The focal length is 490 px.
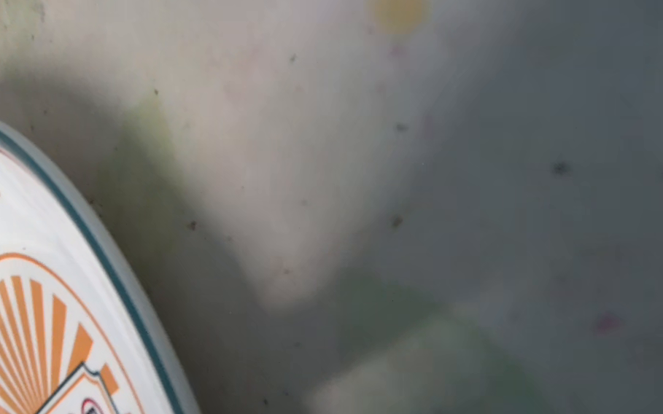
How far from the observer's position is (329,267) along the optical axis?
3.02 inches

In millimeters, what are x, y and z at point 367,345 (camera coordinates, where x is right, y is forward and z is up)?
(5, 75, -19)

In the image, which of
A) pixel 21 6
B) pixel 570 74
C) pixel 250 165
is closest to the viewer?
pixel 570 74

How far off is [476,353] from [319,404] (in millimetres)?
28

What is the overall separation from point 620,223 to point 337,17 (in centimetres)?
3.9

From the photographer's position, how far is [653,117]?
0.185 ft

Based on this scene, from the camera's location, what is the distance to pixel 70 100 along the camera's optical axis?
0.11m

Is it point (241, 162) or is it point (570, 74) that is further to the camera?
point (241, 162)

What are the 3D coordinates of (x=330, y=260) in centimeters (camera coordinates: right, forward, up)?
(-0.1, 7.6, -0.8)

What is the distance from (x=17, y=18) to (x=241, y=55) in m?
0.08

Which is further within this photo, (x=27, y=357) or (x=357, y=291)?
(x=27, y=357)

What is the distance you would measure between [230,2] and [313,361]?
0.181 feet

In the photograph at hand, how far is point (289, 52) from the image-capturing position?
74mm

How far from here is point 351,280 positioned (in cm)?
7.5

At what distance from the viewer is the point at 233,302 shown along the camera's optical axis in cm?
8.8

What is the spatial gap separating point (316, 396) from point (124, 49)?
0.232ft

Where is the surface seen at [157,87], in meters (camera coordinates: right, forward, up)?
(-0.033, 0.089, 0.021)

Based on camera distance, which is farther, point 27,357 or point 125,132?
point 27,357

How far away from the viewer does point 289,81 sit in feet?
0.25

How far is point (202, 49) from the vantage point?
82 mm

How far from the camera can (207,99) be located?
0.08 metres

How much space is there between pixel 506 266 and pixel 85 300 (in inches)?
3.39

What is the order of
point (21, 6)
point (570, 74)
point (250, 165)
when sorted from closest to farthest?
point (570, 74), point (250, 165), point (21, 6)
